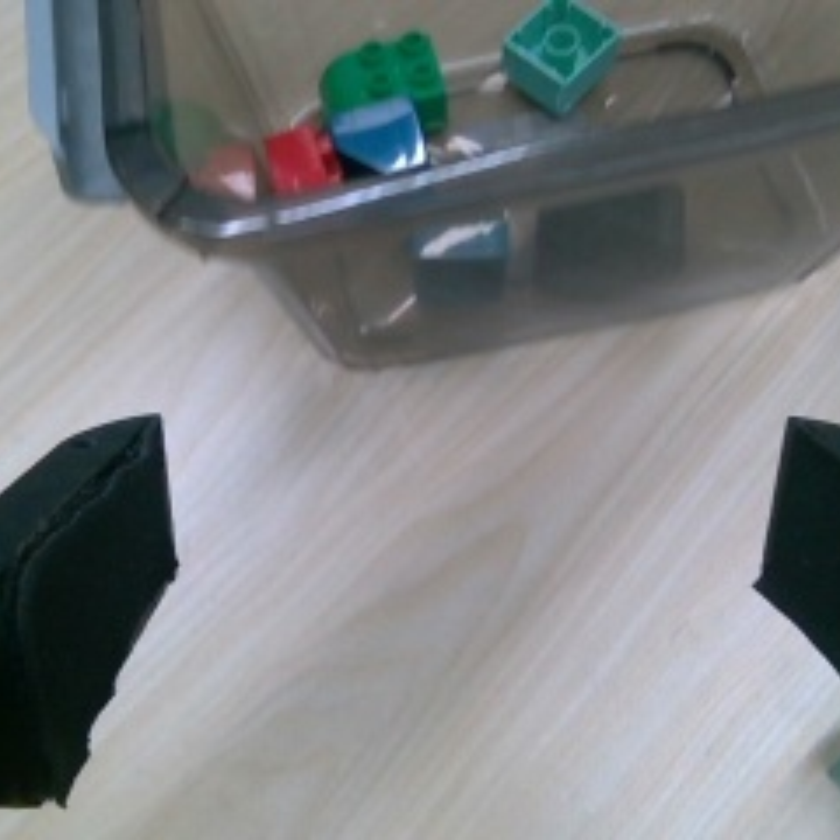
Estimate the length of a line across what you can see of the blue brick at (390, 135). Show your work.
Physical size ≈ 3.1 cm
Opposite edges: (339, 152), (423, 126)
Apparent size = √((423 - 339)² + (152 - 126)²) = 88 px
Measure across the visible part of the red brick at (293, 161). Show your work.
Physical size ≈ 2.4 cm
Opposite edges: (270, 168), (334, 150)
Apparent size = √((334 - 270)² + (168 - 150)²) = 66 px
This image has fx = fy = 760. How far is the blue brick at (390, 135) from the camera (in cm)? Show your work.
Distance from the camera = focal length × physical size / apparent size = 760 × 3.1 / 88 = 26.8 cm
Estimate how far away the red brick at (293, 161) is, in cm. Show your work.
Distance from the camera = focal length × physical size / apparent size = 760 × 2.4 / 66 = 27.6 cm
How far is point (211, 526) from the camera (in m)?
0.27
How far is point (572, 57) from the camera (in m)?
0.28
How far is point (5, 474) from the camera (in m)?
0.28
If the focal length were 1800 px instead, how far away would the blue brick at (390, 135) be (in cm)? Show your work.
Distance from the camera = focal length × physical size / apparent size = 1800 × 3.1 / 88 = 63.4 cm
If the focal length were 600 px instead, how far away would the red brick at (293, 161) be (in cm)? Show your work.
Distance from the camera = focal length × physical size / apparent size = 600 × 2.4 / 66 = 21.8 cm
